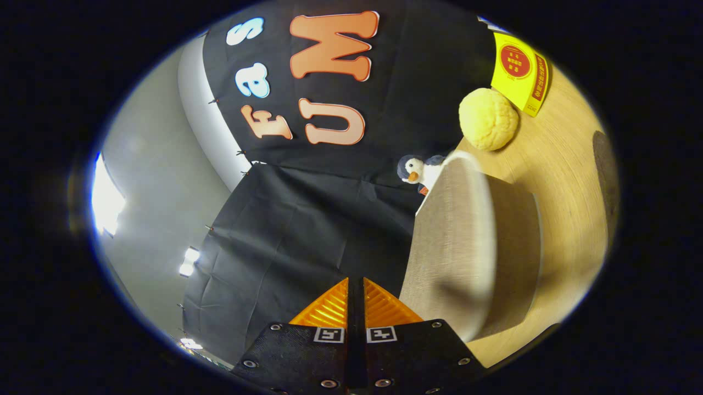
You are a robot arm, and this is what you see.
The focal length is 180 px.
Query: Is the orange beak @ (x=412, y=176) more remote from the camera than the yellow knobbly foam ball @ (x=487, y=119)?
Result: Yep
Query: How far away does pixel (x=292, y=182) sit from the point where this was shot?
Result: Approximately 116.5 centimetres
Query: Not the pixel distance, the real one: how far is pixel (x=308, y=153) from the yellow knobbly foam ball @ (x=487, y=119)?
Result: Approximately 94.7 centimetres
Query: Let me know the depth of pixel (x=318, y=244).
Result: Approximately 93.8 centimetres
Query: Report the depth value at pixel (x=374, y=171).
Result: Approximately 100.5 centimetres
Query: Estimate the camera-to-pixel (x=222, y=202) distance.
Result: Approximately 205.3 centimetres
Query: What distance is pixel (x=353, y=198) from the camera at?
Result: Approximately 108.8 centimetres
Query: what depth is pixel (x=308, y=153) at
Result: Approximately 100.3 centimetres
